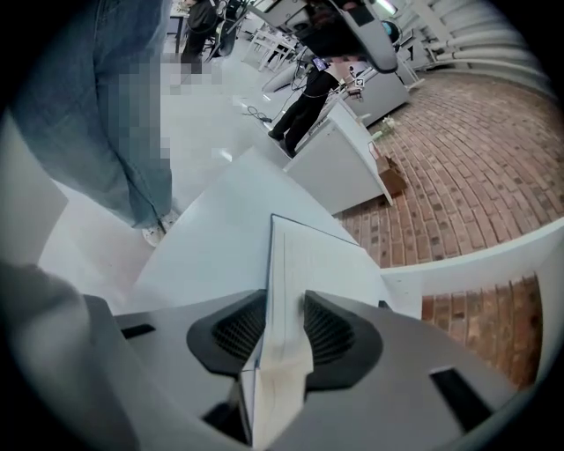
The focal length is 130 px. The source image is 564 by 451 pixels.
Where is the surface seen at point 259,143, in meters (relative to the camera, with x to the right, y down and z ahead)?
(-0.240, -0.797, 1.162)

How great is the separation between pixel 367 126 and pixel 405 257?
74.89 inches

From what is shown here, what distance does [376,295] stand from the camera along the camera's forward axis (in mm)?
230

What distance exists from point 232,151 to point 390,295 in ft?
4.186

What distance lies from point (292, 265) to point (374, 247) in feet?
2.199

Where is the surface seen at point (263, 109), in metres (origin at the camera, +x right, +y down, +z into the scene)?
(-0.255, -1.389, 1.292)

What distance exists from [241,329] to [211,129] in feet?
4.387

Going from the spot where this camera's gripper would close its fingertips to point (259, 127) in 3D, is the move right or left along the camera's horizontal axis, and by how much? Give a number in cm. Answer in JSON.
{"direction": "left", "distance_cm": 25.6}

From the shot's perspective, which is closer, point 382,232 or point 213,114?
point 382,232

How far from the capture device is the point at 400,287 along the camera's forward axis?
0.908 ft

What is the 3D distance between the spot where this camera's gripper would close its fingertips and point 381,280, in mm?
296

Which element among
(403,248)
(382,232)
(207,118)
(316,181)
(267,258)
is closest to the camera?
(267,258)

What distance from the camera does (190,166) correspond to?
74.7 cm

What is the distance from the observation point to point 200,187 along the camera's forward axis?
0.752 meters

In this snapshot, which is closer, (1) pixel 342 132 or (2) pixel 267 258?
(2) pixel 267 258

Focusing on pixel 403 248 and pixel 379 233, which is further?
pixel 379 233

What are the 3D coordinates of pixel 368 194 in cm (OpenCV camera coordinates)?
(49.6, -18.1, 69.4)

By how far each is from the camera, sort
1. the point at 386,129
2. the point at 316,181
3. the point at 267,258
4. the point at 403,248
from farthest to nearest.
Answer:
the point at 386,129
the point at 316,181
the point at 403,248
the point at 267,258

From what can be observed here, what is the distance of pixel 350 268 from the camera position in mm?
199

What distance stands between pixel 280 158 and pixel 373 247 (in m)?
1.140

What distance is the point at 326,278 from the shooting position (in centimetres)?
16.0

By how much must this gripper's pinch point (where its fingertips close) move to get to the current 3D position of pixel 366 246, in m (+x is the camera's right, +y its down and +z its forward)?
(0.460, 0.065, 0.558)

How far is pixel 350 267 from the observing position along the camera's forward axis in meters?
0.200

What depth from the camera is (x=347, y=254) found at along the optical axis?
207 millimetres

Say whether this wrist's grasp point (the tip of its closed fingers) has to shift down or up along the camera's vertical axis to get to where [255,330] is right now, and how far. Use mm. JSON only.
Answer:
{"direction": "down", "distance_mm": 37}

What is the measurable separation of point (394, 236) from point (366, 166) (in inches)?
14.95

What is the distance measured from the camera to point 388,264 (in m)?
0.501
